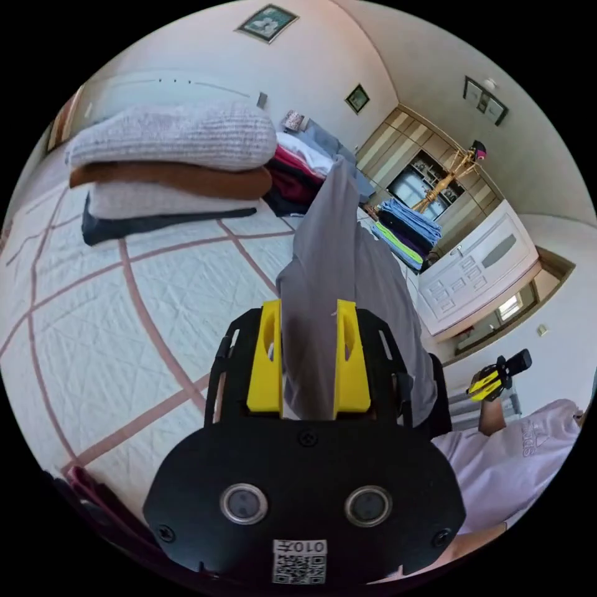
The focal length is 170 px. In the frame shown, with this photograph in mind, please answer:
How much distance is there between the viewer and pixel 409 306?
57.4 cm

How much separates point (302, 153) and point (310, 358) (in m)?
0.516

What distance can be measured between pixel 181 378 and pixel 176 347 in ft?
0.122

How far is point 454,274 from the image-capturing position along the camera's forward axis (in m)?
1.905

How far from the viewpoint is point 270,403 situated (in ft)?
0.205

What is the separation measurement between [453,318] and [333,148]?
10.798ft

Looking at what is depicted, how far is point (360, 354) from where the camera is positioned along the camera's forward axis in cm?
8.1

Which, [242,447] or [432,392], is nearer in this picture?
[242,447]

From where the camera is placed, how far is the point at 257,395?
65mm

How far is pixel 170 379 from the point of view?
151 mm

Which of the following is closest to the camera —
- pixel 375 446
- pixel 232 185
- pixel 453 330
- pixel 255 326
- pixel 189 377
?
pixel 375 446

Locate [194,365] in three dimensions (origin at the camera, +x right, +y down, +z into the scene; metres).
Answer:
(-0.123, 0.071, 0.174)

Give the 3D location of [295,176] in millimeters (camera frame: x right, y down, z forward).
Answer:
(-14, -352, 406)

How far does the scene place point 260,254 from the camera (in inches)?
13.19

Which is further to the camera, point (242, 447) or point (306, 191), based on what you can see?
point (306, 191)

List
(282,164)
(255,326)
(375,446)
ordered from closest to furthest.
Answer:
(375,446)
(255,326)
(282,164)

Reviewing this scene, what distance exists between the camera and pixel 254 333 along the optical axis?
0.306ft

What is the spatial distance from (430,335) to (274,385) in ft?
10.314

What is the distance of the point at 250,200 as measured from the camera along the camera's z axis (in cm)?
35.3

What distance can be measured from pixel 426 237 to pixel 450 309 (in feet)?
6.788

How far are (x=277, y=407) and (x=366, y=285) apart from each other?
0.478 m

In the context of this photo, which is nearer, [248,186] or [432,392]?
[248,186]

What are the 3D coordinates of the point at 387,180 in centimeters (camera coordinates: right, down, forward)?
(191.0, -270.8, 295.5)
